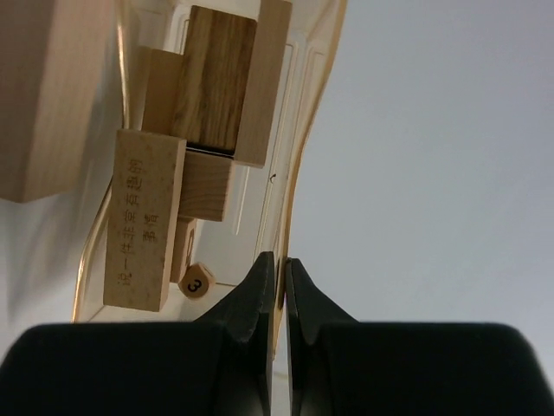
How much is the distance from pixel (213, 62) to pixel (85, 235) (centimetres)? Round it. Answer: 10 cm.
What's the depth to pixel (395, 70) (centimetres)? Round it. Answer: 49 cm.
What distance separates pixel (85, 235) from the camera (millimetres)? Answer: 154 mm.
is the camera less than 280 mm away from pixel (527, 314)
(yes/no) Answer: No.
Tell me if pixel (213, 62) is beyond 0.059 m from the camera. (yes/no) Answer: Yes.
